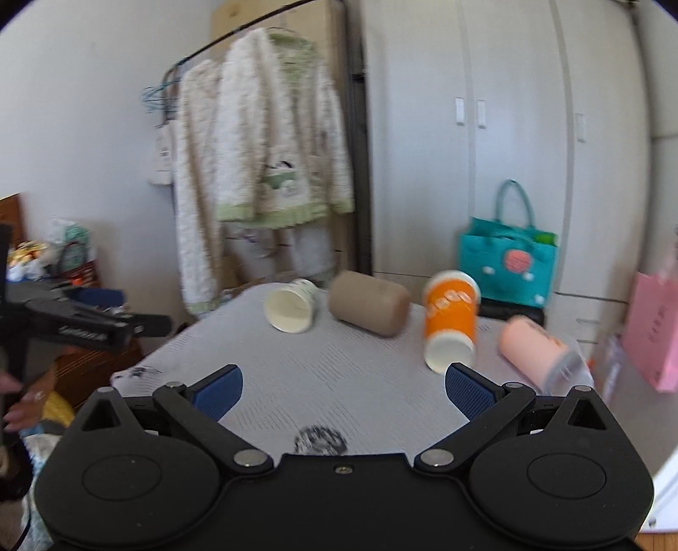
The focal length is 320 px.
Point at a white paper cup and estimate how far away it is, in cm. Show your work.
Pixel: (290, 304)
Edges: (264, 303), (316, 308)
Apparent span = sqrt((316 - 264)**2 + (308 - 303)**2) = 52 px
Actual span ~ 7.8 cm
Depth = focal length * actual span / apparent span = 320 * 7.8 / 52 = 48.0 cm
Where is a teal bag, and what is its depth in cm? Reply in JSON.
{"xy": [512, 262], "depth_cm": 78.8}
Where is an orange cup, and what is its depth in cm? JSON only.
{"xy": [453, 293], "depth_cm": 39.7}
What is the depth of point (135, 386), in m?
0.337
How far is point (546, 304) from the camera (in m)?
0.817
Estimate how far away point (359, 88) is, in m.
1.204
